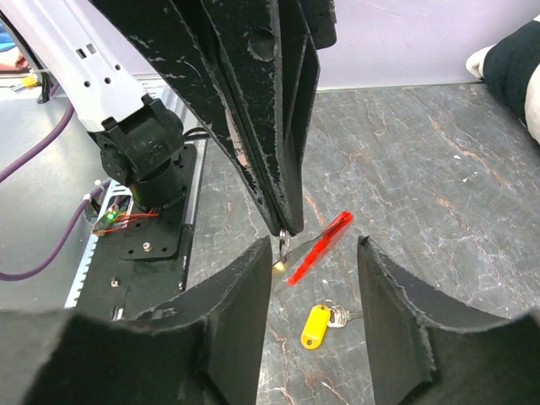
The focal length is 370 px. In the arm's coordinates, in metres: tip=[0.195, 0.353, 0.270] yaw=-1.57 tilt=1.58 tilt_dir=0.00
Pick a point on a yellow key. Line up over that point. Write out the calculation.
Yellow key: pixel (315, 325)
Where the gripper would land: (310, 393)
Gap right in the image ≈ 0.004 m
Gap up in the image ≈ 0.065 m
Image right, in the arm's axes = (cos(yaw), sin(yaw)) = (cos(-1.57), sin(-1.57)) = (0.001, -1.000)
Image up, in the arm's axes = (-sin(yaw), cos(yaw)) = (1.000, 0.001)
Move = gap right × image right + gap up × image up = 0.004 × (0.001, -1.000) + 0.065 × (1.000, 0.001) = (0.065, -0.004) m
Target = tip + move = (0.195, 0.353) + (0.065, -0.004) = (0.260, 0.349) m
Distance to move = √(0.065² + (-0.004)²) = 0.065 m
Already lined up (within 0.02 m)? 0.065 ≥ 0.02, so no
